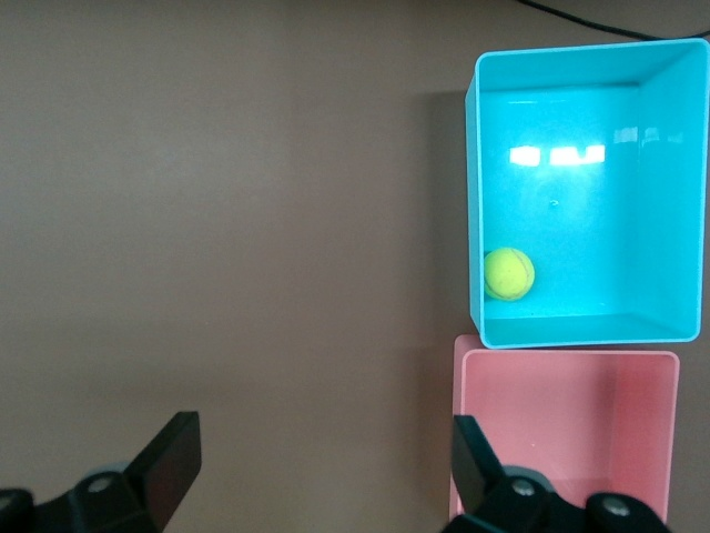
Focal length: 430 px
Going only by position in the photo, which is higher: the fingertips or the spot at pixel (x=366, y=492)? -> the fingertips
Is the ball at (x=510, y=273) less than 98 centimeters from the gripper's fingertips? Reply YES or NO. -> YES
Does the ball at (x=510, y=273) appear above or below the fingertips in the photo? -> above
